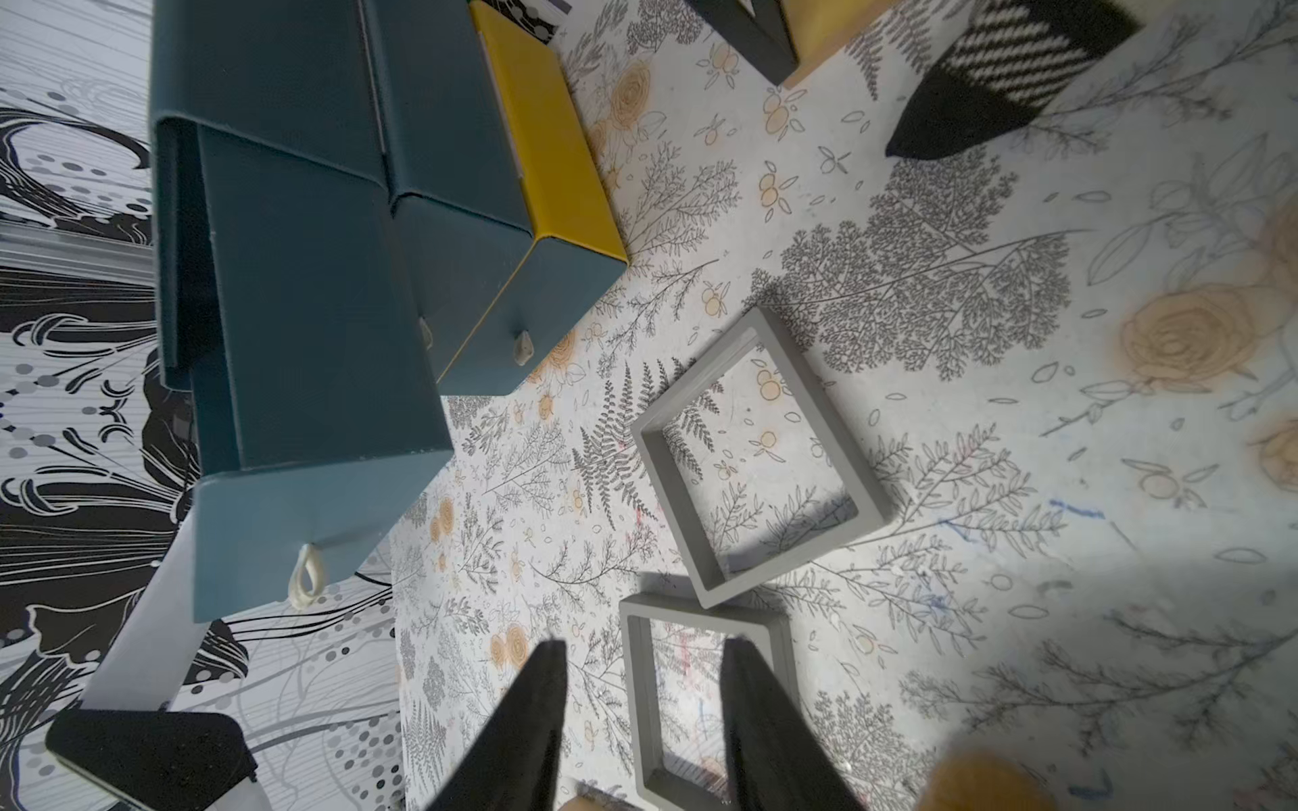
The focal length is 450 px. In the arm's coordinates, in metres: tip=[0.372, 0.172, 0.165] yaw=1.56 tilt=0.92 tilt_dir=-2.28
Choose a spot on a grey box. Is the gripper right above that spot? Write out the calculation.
Grey box: at (759, 328)
Where the gripper would land: (886, 549)
Offset right in the picture ≈ -0.047 m
Offset up in the picture ≈ 0.096 m
Picture right, in the arm's axes = (cos(yaw), sin(yaw)) = (cos(1.56), sin(1.56)) = (0.011, 1.000)
Picture up, in the arm's axes = (-sin(yaw), cos(yaw)) = (-1.000, 0.011)
Move = offset right × picture right + offset up × picture up = -0.047 × (0.011, 1.000) + 0.096 × (-1.000, 0.011) = (-0.097, -0.046) m
Goal = tip + move = (0.372, 0.172) + (-0.097, -0.046) = (0.275, 0.126) m
Length of the move = √((-0.097)² + (-0.046)²) = 0.107 m
Lined up (within 0.02 m)? 0.107 ≥ 0.02, so no
